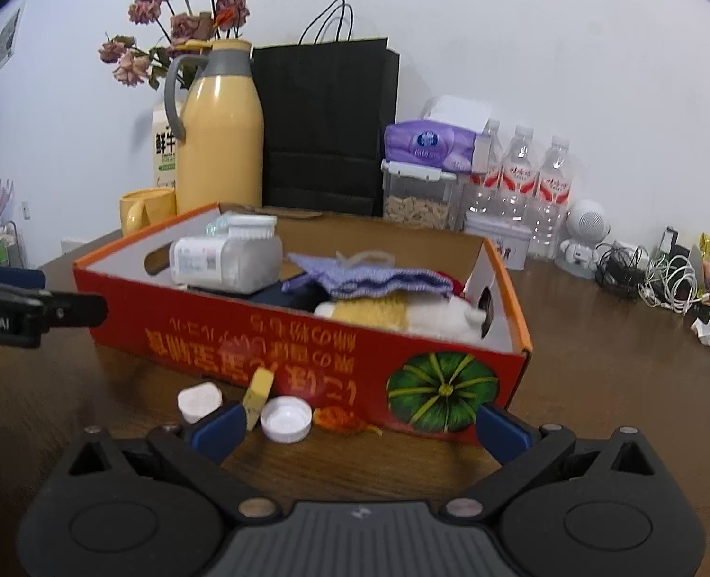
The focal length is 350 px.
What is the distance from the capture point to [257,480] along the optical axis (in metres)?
0.155

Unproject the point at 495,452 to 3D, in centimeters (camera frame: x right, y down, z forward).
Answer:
(5.0, 5.7, 10.8)

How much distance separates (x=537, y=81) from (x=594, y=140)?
14.5 centimetres

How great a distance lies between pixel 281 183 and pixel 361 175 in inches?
5.63

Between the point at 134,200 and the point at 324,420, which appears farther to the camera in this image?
the point at 134,200

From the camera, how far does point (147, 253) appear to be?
298mm

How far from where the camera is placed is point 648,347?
31.5cm

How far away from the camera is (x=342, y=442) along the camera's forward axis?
0.605 feet

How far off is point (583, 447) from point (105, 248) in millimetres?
336

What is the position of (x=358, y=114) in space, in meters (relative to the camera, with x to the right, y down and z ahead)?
(0.005, -0.266, 0.492)

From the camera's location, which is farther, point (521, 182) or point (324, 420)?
point (521, 182)

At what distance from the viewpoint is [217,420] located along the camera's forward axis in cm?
10.3

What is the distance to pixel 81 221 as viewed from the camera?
92.4 cm

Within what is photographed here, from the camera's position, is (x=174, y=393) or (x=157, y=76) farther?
(x=157, y=76)

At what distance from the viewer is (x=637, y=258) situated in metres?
0.442

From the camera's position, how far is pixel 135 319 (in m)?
0.211

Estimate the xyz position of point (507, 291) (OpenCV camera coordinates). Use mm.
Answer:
(102, 1, 223)

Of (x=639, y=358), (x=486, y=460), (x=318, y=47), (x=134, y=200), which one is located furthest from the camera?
(x=318, y=47)

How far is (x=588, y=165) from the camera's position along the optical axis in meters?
0.502

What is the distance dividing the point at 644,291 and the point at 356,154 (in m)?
0.546

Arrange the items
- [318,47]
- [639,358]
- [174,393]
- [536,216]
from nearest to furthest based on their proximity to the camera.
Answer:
[174,393] < [639,358] < [318,47] < [536,216]

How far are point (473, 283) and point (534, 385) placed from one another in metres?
0.133

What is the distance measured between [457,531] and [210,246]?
261mm
